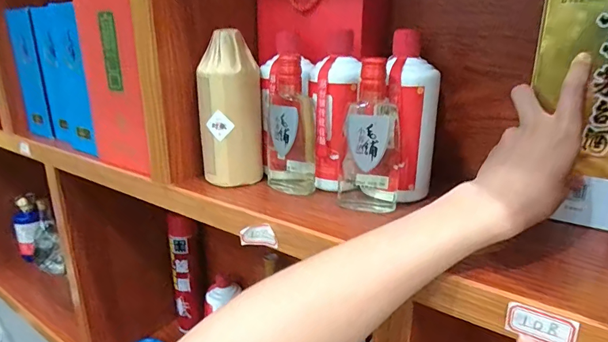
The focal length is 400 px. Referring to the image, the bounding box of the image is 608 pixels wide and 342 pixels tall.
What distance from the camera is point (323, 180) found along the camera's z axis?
19.30 inches

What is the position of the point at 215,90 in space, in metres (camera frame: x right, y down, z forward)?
(-0.103, -0.094, 0.472)

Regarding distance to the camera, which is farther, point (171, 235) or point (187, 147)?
point (171, 235)

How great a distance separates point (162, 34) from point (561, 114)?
0.419 meters

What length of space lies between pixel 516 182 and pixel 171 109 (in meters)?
0.388

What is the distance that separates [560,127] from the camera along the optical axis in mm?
342

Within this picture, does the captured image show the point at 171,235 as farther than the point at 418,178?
Yes

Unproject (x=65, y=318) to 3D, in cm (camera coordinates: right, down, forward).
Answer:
(-79.3, 49.0, 134.3)

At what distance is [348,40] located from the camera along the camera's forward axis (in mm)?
478

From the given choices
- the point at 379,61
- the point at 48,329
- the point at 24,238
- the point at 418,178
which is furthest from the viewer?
the point at 48,329

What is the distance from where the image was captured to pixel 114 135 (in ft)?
2.040

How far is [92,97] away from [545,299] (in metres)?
0.603

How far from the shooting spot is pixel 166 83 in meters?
0.484

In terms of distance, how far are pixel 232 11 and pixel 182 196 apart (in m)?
0.260

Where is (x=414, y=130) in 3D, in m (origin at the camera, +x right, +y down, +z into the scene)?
(0.119, -0.043, 0.433)

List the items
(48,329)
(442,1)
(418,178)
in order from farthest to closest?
(48,329)
(442,1)
(418,178)

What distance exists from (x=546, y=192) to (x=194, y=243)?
74.5 centimetres

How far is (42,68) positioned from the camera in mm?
699

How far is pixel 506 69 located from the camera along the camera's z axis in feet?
1.617

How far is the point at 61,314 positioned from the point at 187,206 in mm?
1122

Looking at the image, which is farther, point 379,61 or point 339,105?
point 339,105

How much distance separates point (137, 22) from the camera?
0.463 metres

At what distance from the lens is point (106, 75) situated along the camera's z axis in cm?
55.0
